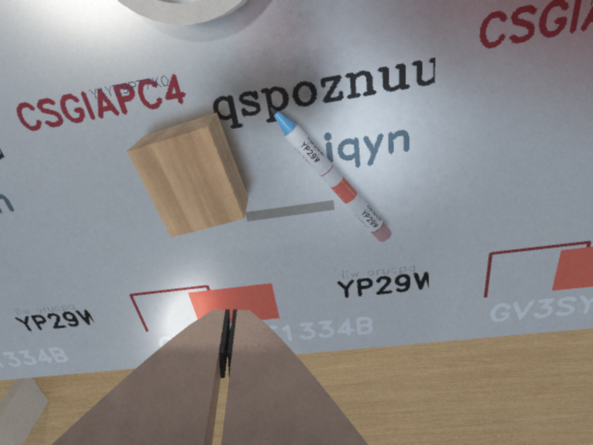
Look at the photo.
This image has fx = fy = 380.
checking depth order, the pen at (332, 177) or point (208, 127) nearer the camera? I'd say point (208, 127).
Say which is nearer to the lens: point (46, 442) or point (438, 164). That's point (438, 164).
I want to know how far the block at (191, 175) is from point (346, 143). It comes to 9.2 centimetres.
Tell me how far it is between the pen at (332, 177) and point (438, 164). I'd say 6.5 centimetres.
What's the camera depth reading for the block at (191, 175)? Maybe 20.6 centimetres.
